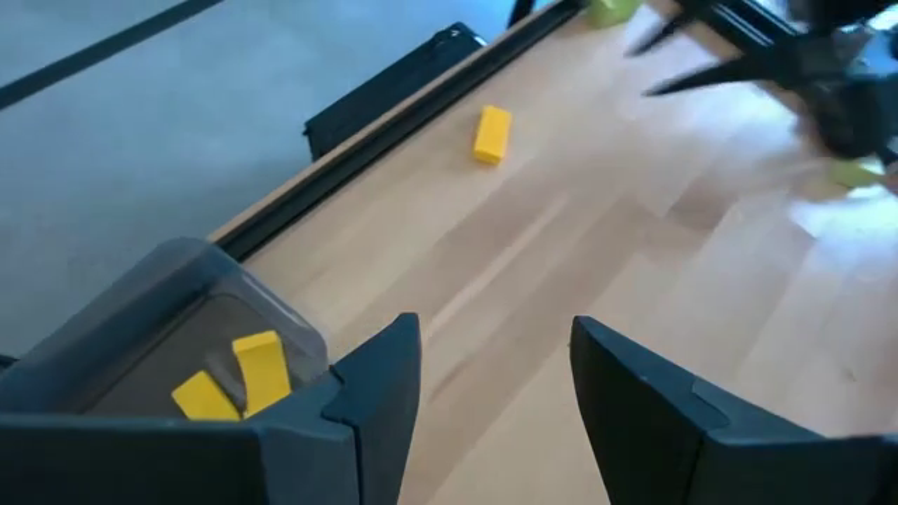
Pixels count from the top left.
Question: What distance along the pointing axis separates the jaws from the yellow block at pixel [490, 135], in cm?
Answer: 37.9 cm.

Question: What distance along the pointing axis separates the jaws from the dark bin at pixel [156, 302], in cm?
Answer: 20.5 cm.

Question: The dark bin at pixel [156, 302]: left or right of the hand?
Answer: Left.

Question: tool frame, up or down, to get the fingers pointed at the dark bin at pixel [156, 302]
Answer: Down.

